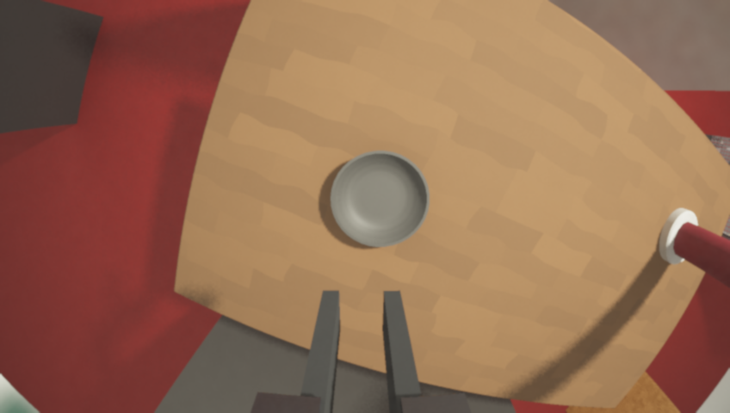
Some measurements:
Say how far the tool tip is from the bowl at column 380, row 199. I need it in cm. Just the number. 22.9
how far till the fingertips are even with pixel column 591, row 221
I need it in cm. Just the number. 22.2
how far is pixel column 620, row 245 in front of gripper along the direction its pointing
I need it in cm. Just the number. 22.0
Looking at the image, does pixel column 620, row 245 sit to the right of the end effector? Yep
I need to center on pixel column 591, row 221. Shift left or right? right
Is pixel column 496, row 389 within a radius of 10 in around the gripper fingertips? Nope
